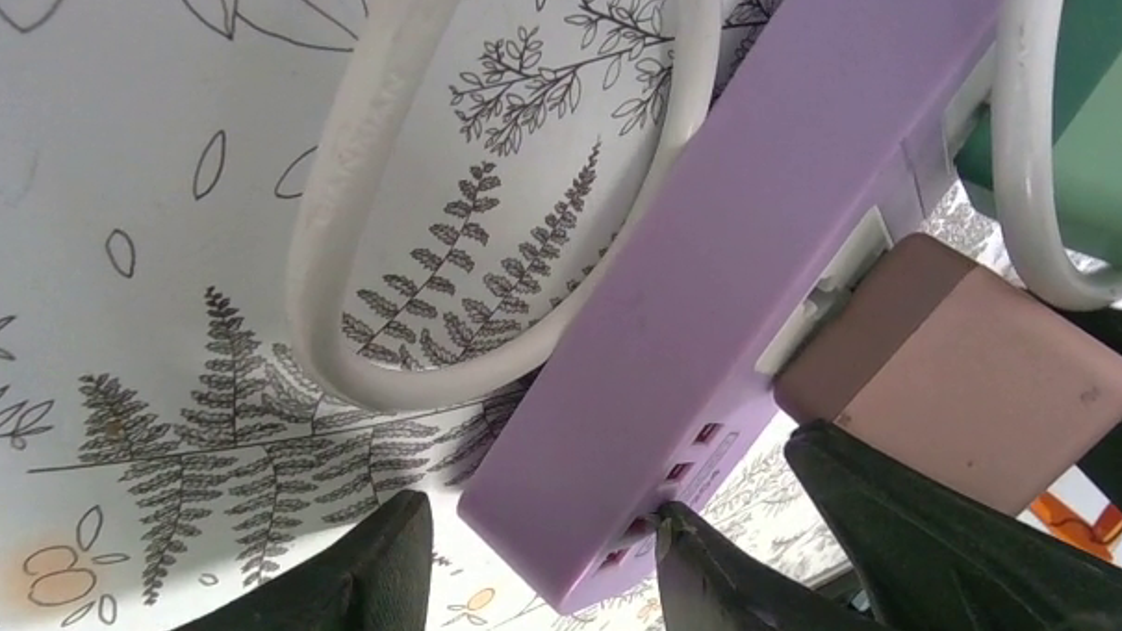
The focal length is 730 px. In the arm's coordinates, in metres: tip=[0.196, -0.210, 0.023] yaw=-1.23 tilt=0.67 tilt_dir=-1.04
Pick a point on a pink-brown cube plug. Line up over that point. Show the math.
Pink-brown cube plug: at (959, 368)
Spot straight below the gripper: (540, 508)
Error right in the image ≈ 0.057 m
Error up in the image ≈ 0.036 m
Image right, in the arm's axes = (cos(yaw), sin(yaw)) = (cos(-1.23), sin(-1.23)) = (0.334, -0.942)
Image up, in the arm's axes = (-sin(yaw), cos(yaw)) = (0.942, 0.334)
Move = error right × image right + error up × image up = 0.057 × (0.334, -0.942) + 0.036 × (0.942, 0.334) = (0.053, -0.042) m
New position = tip + move = (0.196, -0.210) + (0.053, -0.042) = (0.249, -0.252) m
Distance to move = √(0.053² + (-0.042)²) = 0.068 m
Lined up already (within 0.02 m)? 0.068 ≥ 0.02, so no
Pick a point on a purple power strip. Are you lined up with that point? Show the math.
Purple power strip: at (765, 249)
Spot straight below the gripper: (540, 508)
Error right in the image ≈ 0.035 m
Error up in the image ≈ 0.054 m
Image right, in the arm's axes = (cos(yaw), sin(yaw)) = (cos(-1.23), sin(-1.23)) = (0.334, -0.942)
Image up, in the arm's axes = (-sin(yaw), cos(yaw)) = (0.942, 0.334)
Move = error right × image right + error up × image up = 0.035 × (0.334, -0.942) + 0.054 × (0.942, 0.334) = (0.063, -0.015) m
New position = tip + move = (0.196, -0.210) + (0.063, -0.015) = (0.259, -0.225) m
Distance to move = √(0.063² + (-0.015)²) = 0.065 m
Lined up (within 0.02 m)? 0.065 ≥ 0.02, so no
